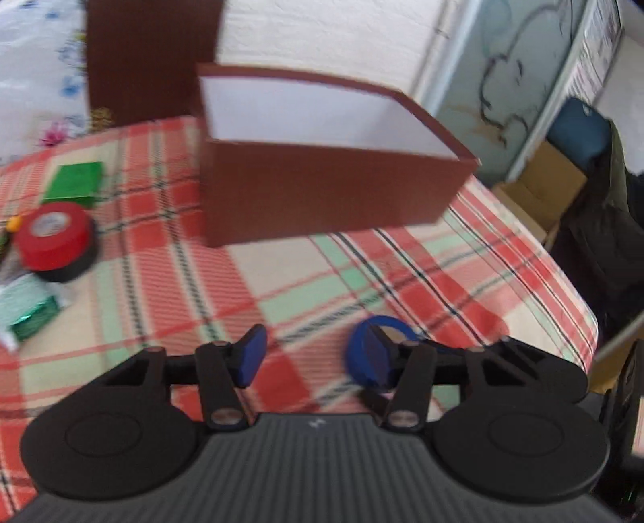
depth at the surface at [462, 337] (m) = 0.24
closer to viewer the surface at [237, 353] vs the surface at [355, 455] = surface at [355, 455]
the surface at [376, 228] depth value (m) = 0.32
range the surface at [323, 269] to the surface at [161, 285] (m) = 0.14
